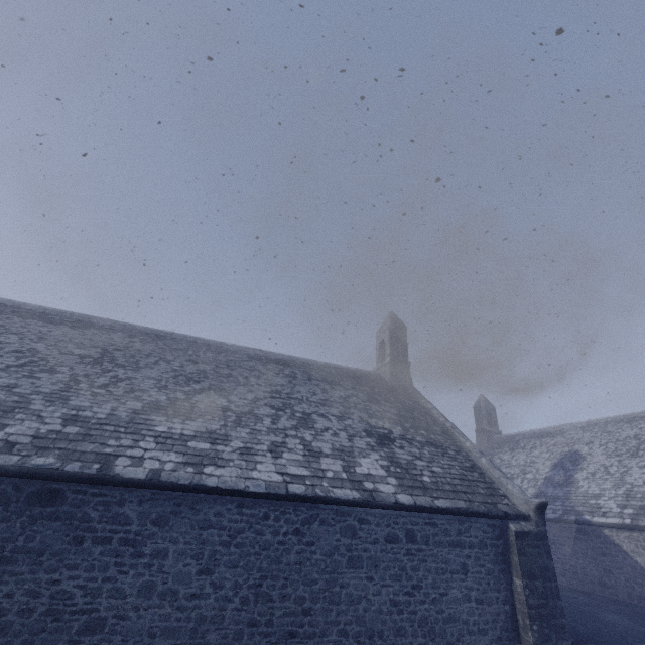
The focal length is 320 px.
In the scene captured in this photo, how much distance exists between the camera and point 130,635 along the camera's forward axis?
19.8ft

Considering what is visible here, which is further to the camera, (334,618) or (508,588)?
(508,588)

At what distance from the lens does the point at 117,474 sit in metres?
6.91

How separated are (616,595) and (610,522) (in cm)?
288

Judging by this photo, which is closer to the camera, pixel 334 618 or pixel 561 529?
pixel 334 618

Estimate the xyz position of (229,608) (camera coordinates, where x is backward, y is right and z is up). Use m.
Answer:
(-6.67, -1.93, -5.91)

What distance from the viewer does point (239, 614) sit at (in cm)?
668

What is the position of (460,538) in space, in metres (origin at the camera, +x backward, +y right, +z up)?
(-8.82, 3.76, -5.91)

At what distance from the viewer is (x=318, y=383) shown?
46.6 feet

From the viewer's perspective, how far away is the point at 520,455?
24359mm

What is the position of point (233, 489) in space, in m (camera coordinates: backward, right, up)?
(-7.44, -2.06, -3.85)

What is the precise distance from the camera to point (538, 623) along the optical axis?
8.17m

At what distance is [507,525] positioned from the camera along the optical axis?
9.29 metres

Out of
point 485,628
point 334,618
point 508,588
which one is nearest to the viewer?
point 334,618

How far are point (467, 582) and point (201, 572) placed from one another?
263 inches

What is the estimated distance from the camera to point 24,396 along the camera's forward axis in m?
8.35

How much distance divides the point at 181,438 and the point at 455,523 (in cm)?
782

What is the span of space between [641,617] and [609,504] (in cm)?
508

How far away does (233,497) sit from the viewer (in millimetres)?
7570

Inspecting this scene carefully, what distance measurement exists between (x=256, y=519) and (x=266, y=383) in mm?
5785

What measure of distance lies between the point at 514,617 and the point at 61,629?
10260 millimetres

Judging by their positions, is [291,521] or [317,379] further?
[317,379]

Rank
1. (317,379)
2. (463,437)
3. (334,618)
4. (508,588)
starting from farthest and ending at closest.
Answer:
(317,379), (463,437), (508,588), (334,618)
